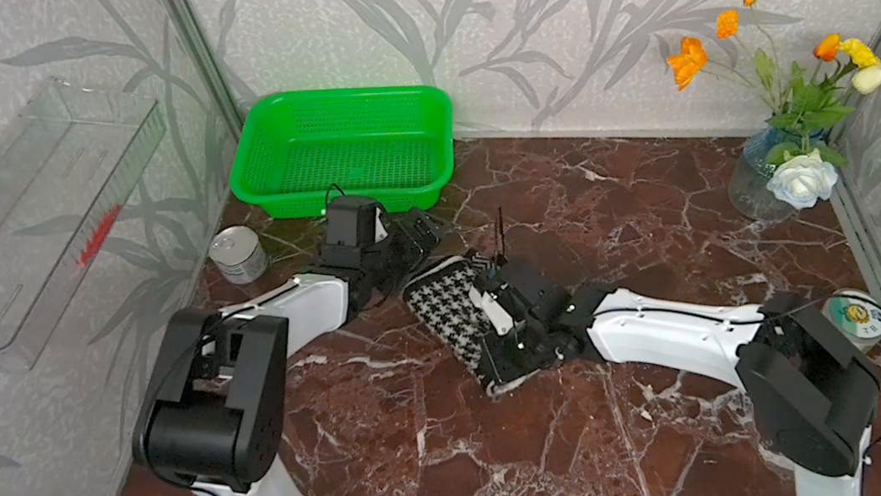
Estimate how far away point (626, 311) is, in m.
0.629
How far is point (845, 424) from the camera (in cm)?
49.4
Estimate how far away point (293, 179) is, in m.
1.169
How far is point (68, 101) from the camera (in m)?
0.789
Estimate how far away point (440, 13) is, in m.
1.071
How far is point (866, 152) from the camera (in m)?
1.178
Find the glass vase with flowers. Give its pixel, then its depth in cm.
(789, 164), 83.1 cm
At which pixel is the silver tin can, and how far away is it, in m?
(240, 258), 0.983 m
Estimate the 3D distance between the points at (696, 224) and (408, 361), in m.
0.547
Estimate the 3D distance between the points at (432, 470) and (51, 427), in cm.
47.7
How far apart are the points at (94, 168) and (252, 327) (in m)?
0.421
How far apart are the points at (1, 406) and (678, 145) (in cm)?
109.9
